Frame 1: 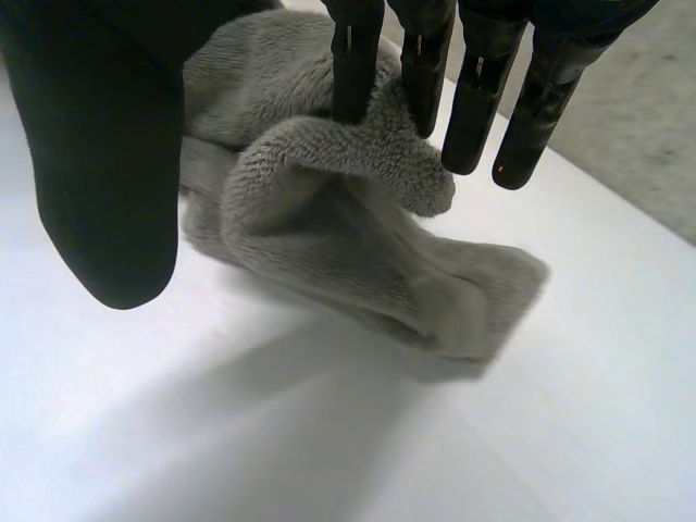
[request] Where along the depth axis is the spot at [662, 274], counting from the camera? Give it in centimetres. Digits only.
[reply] 50
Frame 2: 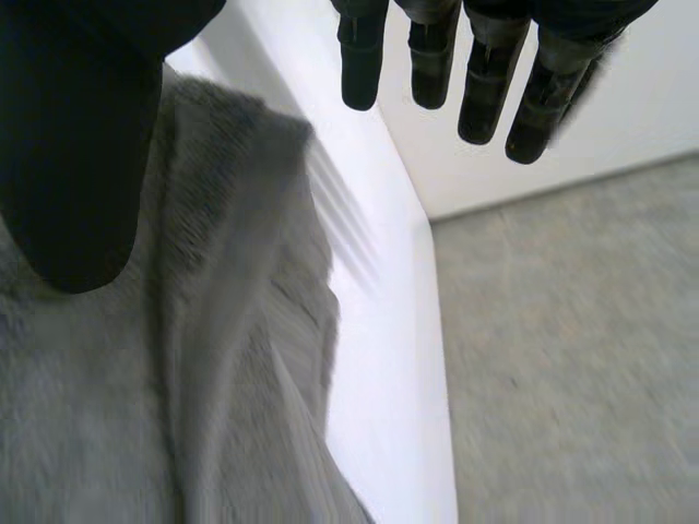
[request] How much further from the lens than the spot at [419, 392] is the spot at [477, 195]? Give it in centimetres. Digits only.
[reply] 29
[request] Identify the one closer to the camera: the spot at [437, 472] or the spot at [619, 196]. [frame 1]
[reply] spot at [437, 472]
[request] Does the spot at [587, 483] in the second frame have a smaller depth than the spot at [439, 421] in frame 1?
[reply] no
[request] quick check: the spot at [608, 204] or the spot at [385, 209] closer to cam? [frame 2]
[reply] spot at [385, 209]
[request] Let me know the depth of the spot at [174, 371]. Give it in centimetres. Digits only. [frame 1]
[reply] 31
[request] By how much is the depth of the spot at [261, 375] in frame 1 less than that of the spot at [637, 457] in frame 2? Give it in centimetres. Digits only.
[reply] 19
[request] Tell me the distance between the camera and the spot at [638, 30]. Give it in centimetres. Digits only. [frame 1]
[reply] 55
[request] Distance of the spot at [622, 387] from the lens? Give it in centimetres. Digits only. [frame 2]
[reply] 56
